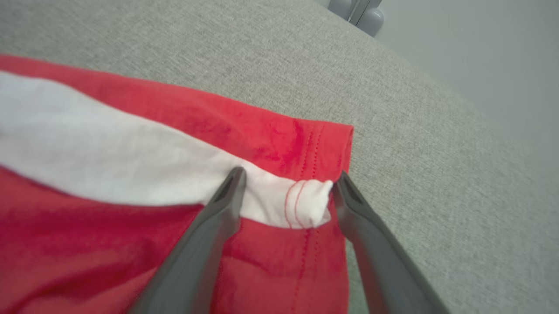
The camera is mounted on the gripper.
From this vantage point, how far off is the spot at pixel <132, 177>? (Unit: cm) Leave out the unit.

8.7

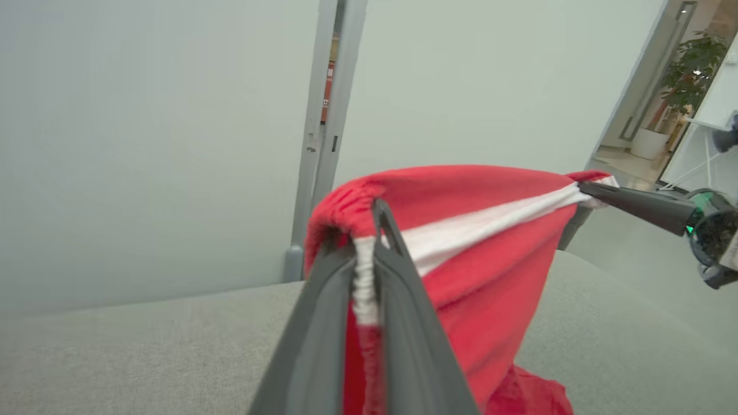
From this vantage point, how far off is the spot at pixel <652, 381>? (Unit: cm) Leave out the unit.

39.6

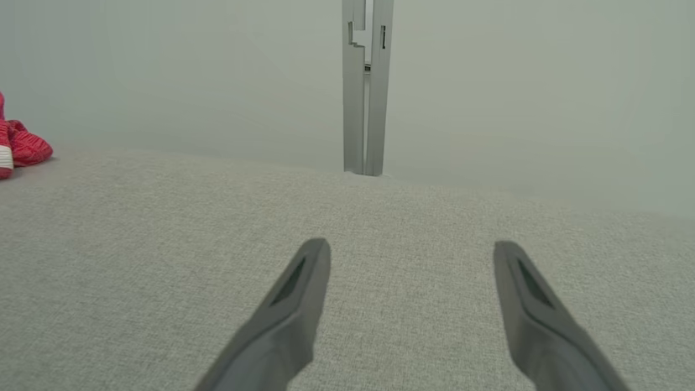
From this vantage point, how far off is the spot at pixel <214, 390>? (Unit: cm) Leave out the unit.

6.6

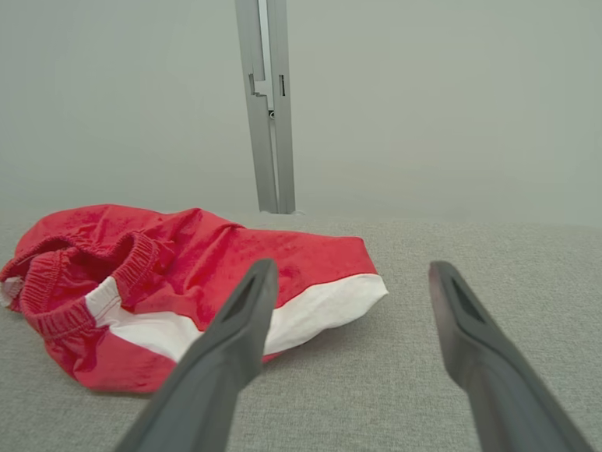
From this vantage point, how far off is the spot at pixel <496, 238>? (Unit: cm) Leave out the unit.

41.0

